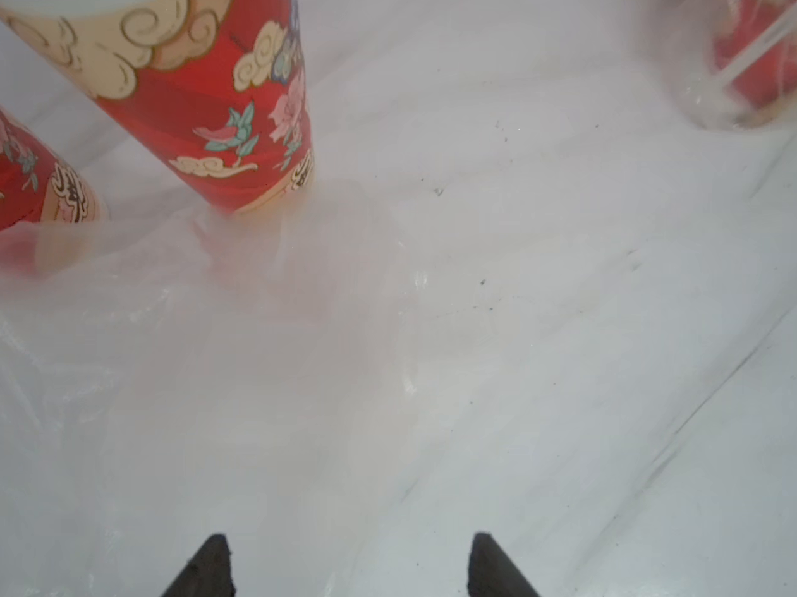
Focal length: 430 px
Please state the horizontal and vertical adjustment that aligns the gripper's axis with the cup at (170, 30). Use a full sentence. To line the gripper up with the cup at (170, 30) in its own frame, it should move 4.0 centimetres to the left and 9.9 centimetres up.
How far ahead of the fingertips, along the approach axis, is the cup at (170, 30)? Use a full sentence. The along-axis distance from the fingertips to the cup at (170, 30) works out to 4.8 centimetres.
